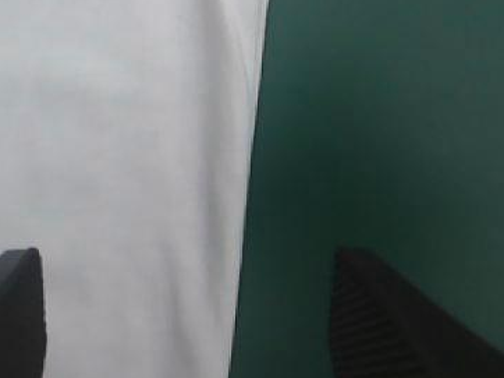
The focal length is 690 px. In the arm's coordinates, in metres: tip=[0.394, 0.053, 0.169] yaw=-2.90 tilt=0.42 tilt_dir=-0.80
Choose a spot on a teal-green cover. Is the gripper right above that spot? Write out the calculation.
Teal-green cover: at (426, 25)
Where the gripper would land: (239, 224)
Offset right in the picture ≈ 0.051 m
Offset up in the picture ≈ 0.058 m
Picture right, in the arm's axes = (cos(yaw), sin(yaw)) = (cos(-2.90), sin(-2.90)) = (-0.971, -0.239)
Picture up, in the arm's axes = (-sin(yaw), cos(yaw)) = (0.239, -0.971)
Move = offset right * picture right + offset up * picture up = 0.051 * (-0.971, -0.239) + 0.058 * (0.239, -0.971) = (-0.036, -0.069) m
Target = tip + move = (0.394, 0.053) + (-0.036, -0.069) = (0.358, -0.016) m
Distance to move = sqrt((-0.036)^2 + (-0.069)^2) = 0.078 m
Lined up (within 0.02 m)? 0.078 >= 0.02, so no
